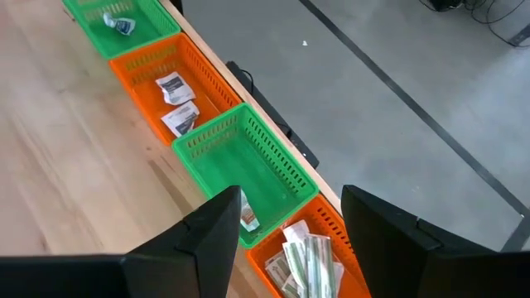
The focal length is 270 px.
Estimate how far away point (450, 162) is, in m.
1.533
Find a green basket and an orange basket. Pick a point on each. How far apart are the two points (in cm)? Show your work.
Green basket: at (157, 26), depth ≈ 43.6 cm
Orange basket: at (170, 56), depth ≈ 40.2 cm
Gap across the image ≈ 7.1 cm
Depth gap = 43.6 − 40.2 = 3.4 cm
Straight-line distance = √(gap across the image² + depth gap²) = √(7.1² + 3.4²) = 7.9 cm
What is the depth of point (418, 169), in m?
1.471
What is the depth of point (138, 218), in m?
0.327
